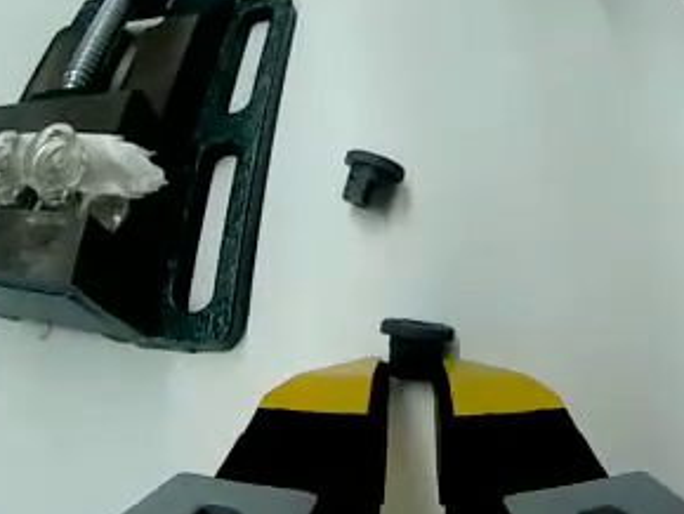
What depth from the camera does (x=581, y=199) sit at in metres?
0.15

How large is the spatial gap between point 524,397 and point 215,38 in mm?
170

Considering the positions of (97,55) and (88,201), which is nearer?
(88,201)

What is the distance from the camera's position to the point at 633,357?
12.6 cm

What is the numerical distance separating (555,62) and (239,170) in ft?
0.42

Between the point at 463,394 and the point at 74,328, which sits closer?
the point at 463,394

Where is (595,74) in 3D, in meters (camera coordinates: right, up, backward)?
(0.099, 0.068, -0.167)

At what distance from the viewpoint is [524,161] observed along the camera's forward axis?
15.8cm

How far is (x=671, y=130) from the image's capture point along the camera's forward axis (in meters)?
0.15

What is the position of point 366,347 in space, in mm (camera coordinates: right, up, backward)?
(7, -26, -143)

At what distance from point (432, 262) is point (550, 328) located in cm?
4.1

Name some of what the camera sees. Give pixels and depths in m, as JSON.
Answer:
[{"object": "stopper", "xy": [413, 343], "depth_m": 0.130}, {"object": "open vial", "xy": [57, 163], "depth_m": 0.121}]

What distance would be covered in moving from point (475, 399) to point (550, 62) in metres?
0.14

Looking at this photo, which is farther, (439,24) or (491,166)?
(439,24)

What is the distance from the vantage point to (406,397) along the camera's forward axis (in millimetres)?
135

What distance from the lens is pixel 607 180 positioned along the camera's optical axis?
0.15 metres

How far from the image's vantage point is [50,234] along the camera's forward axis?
0.12 meters

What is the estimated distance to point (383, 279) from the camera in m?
0.15
